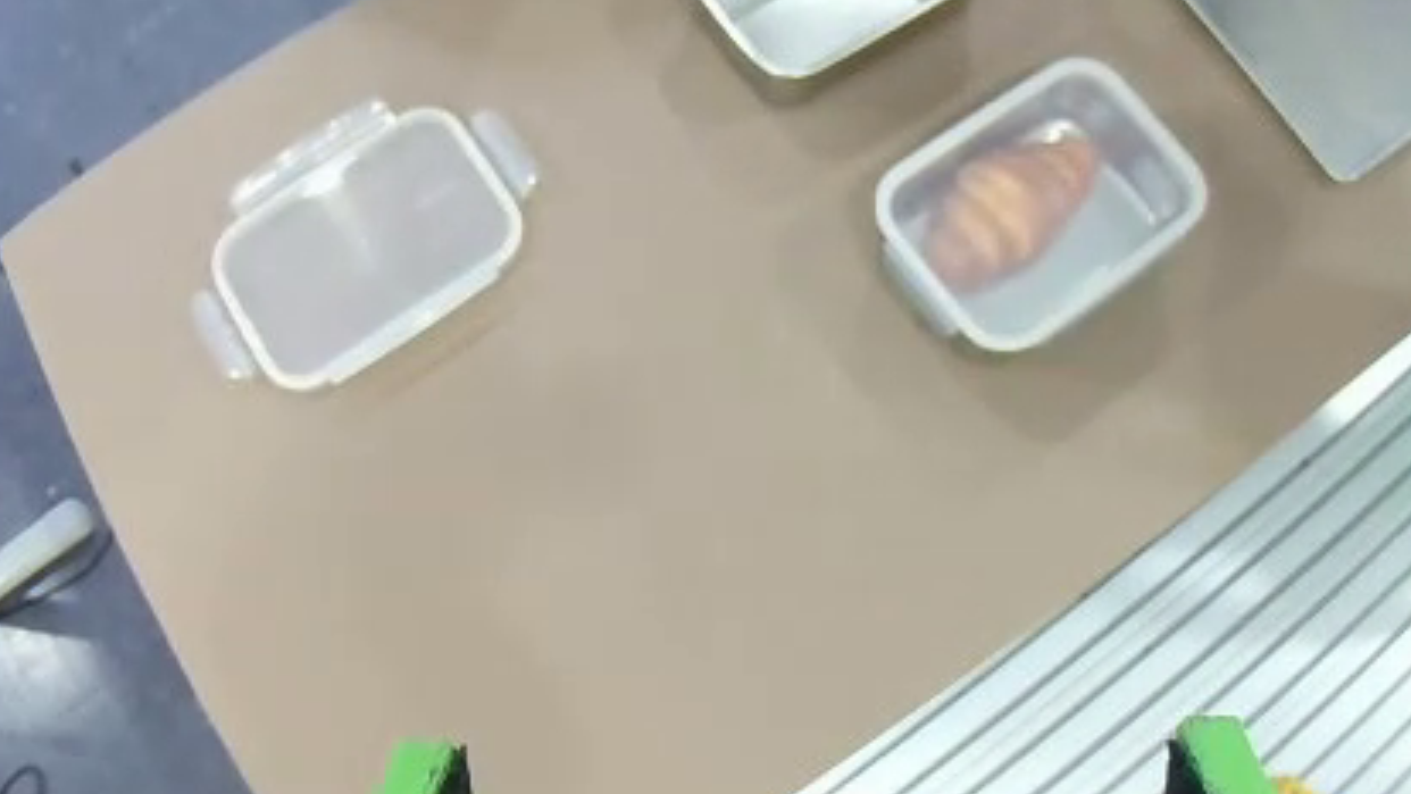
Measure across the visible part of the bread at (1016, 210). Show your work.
True size ≈ 7.3 cm
Edge pixels: (968, 162), (1050, 244)
Size in the image = sqrt((1050 - 968)^2 + (244 - 162)^2) = 116 px
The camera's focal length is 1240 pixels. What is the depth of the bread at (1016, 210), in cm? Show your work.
Depth = focal length * true size / size in the image = 1240 * 7.3 / 116 = 78.0 cm
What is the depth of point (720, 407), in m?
0.734
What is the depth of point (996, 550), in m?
0.727
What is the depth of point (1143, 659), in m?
0.853
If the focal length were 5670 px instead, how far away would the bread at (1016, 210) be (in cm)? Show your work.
Depth = focal length * true size / size in the image = 5670 * 7.3 / 116 = 356.8 cm
